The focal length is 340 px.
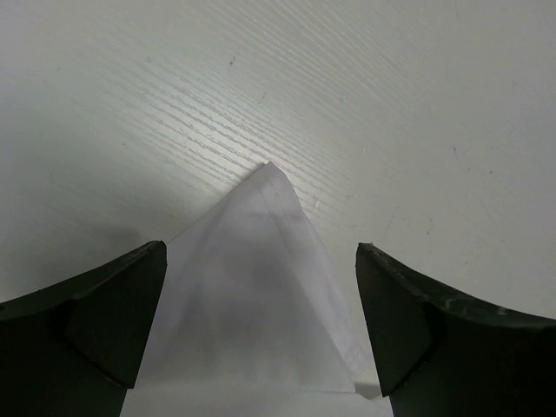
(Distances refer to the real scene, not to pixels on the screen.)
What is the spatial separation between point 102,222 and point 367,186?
0.158m

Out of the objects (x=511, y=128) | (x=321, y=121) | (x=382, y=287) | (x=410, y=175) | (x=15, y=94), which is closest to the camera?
(x=382, y=287)

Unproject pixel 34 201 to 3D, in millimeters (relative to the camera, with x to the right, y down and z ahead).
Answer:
(-118, -5, 168)

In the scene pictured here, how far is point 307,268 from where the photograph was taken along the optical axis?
213 millimetres

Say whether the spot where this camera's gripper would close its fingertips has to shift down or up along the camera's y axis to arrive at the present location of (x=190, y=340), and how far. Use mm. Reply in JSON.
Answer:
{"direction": "down", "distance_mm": 58}

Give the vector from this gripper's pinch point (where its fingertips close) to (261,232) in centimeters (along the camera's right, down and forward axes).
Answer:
(-0.1, -0.5, 5.3)

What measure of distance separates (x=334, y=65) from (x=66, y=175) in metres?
0.161

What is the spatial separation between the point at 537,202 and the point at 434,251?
10.1cm

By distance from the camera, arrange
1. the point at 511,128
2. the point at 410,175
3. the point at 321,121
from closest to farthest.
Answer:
the point at 321,121 < the point at 410,175 < the point at 511,128

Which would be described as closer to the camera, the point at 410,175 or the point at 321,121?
the point at 321,121

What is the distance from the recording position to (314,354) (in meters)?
0.221

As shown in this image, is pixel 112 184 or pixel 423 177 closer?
pixel 112 184

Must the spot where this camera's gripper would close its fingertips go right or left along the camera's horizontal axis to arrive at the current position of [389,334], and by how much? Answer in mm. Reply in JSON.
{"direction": "right", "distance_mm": 42}

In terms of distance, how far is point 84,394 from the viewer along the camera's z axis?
0.088m

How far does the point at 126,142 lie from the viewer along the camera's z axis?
0.579 feet

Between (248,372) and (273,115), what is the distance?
0.512 ft

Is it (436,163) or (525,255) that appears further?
(525,255)

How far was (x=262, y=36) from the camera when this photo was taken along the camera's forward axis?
0.190 meters

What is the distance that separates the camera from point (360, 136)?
0.214 metres

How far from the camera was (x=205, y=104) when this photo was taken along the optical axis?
0.185 metres

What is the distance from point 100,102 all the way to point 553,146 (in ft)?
1.043

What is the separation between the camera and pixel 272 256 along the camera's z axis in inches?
8.10

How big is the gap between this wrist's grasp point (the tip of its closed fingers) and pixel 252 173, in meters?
0.062

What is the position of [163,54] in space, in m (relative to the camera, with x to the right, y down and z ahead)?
(-0.056, -0.082, 0.177)

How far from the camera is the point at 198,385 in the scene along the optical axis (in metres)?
0.201

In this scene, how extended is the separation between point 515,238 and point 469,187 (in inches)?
2.47

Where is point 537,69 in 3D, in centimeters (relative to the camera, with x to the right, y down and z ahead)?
(19.5, -10.5, 24.8)
